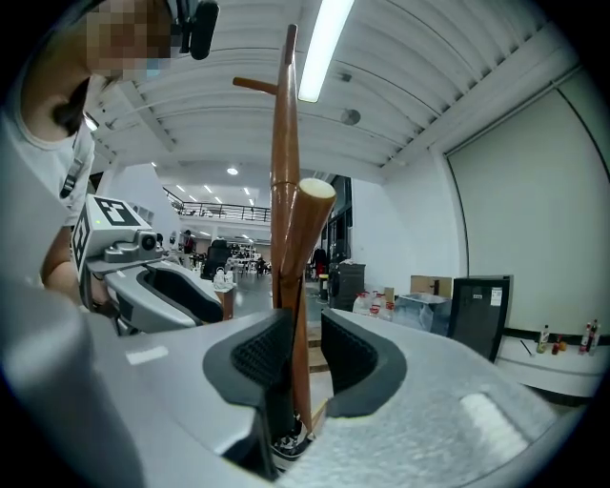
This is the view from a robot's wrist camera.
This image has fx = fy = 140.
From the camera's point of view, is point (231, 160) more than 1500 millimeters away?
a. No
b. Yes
b
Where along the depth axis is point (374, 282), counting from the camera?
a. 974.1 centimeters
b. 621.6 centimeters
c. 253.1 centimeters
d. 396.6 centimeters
c
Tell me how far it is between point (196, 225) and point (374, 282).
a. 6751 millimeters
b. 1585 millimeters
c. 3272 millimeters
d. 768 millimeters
a
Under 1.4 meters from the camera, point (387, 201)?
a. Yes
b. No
b
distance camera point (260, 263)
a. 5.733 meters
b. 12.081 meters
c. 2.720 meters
a
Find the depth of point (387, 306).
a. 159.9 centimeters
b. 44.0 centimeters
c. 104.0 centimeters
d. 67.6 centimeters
a
